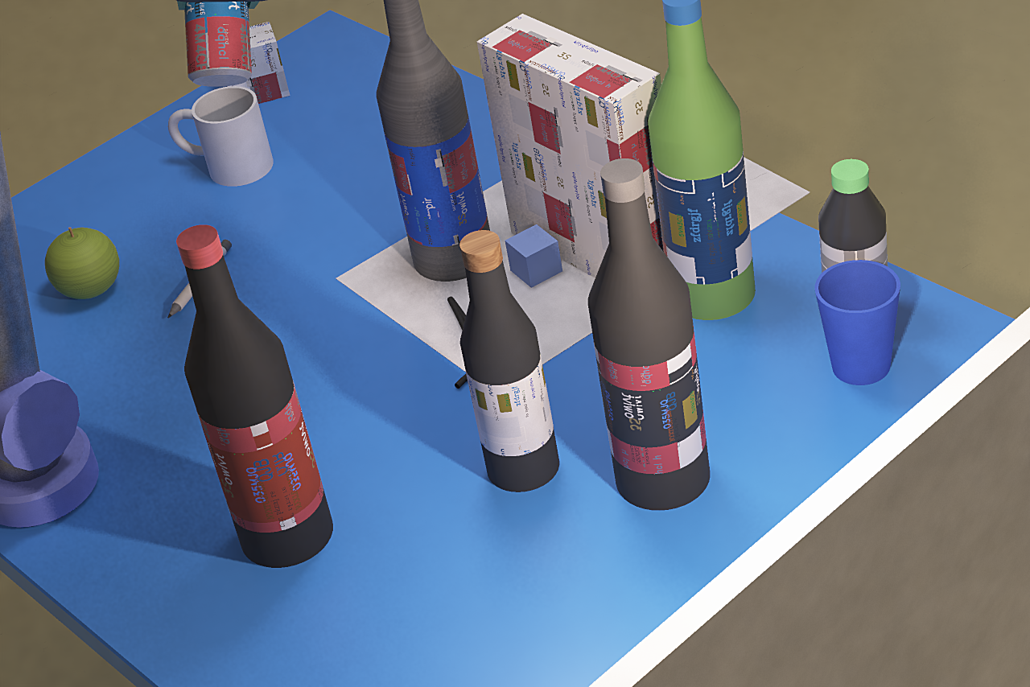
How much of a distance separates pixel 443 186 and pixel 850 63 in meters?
1.557

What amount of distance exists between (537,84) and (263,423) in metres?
0.412

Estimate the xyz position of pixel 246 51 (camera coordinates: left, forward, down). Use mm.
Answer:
(223, 1700, -242)

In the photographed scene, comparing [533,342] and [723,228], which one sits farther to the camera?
[723,228]

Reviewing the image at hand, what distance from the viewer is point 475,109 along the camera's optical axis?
6.856 feet

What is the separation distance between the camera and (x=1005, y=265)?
9.130ft

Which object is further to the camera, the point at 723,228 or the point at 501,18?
the point at 501,18

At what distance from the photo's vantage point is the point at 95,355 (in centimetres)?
186.7

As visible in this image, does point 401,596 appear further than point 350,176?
No

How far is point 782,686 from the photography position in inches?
53.48

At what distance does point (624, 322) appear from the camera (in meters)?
1.492

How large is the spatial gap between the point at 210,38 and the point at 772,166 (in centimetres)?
149.3

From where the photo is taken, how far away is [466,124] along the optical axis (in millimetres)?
1796

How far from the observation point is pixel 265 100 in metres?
2.157

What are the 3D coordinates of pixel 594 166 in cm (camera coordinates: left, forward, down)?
(-6.8, 174.9, -15.1)

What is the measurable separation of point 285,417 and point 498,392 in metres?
0.166

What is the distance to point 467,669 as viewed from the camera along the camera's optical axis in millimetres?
1511
